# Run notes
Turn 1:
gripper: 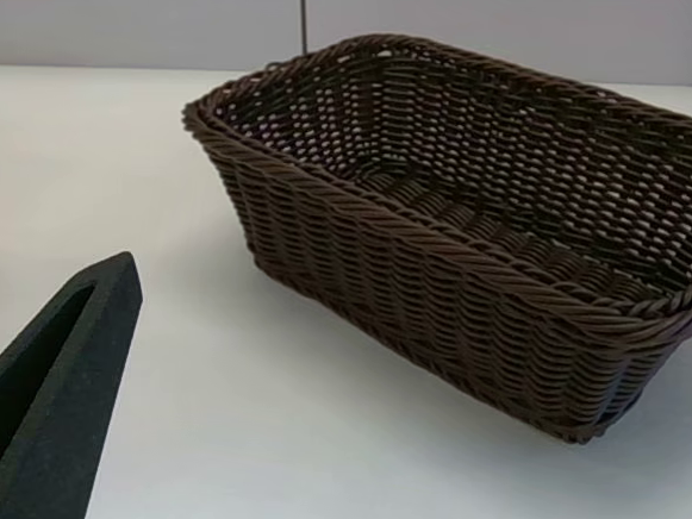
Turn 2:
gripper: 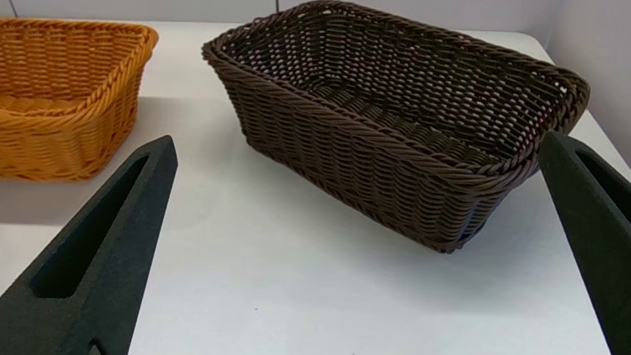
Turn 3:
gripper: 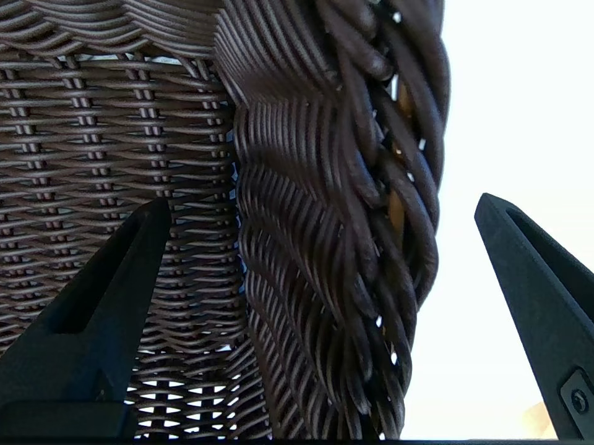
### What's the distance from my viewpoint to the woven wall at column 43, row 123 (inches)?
5.3 inches

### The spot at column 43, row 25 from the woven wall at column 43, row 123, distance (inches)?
1.2 inches

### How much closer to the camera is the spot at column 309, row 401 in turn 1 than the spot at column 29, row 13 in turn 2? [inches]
12.7 inches

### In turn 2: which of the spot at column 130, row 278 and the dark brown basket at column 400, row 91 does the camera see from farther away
the dark brown basket at column 400, row 91

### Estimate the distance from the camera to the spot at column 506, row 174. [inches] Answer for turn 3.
7.9 inches

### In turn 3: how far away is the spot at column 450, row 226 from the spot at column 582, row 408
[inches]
5.3 inches

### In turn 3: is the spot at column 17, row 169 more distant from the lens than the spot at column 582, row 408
yes

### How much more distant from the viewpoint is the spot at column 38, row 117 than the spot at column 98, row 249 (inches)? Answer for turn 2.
10.0 inches

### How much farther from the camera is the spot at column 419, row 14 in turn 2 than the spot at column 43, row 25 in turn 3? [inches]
20.8 inches

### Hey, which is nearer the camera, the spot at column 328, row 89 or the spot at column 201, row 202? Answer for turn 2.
the spot at column 201, row 202

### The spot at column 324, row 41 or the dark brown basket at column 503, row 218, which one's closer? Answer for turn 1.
the dark brown basket at column 503, row 218

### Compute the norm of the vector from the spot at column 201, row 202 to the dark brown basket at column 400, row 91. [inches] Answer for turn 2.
9.0 inches

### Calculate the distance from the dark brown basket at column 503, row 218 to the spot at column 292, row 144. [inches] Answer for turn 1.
5.5 inches

